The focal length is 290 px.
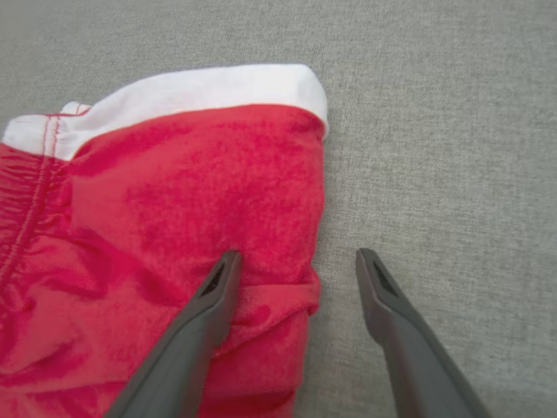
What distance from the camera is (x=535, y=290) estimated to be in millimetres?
88

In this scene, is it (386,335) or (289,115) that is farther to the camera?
(289,115)

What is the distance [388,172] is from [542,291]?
0.065 metres

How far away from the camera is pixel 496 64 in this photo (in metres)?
0.120

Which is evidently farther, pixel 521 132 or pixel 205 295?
pixel 521 132

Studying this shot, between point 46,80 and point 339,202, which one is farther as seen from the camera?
point 46,80

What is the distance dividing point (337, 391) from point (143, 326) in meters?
0.069

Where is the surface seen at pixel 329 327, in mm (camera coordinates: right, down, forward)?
(18, 41, 100)

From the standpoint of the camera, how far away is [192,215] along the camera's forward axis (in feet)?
0.349

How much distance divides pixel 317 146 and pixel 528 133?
0.084m

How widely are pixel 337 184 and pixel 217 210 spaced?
0.048m

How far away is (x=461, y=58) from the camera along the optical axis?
125 millimetres

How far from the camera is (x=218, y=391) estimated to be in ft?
0.300

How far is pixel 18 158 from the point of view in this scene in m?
0.141

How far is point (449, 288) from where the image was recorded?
0.310 feet

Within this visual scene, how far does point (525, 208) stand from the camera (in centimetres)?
9.7

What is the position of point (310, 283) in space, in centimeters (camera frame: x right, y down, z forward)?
(1.1, 2.6, 10.1)

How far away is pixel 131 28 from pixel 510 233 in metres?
0.244

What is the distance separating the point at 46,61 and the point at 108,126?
0.137 metres

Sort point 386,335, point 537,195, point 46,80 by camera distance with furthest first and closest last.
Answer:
point 46,80 > point 537,195 > point 386,335

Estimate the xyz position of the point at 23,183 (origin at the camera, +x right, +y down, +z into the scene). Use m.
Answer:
(-0.122, -0.012, 0.140)

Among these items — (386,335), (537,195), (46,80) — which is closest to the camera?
(386,335)

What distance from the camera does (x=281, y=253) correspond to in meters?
0.100
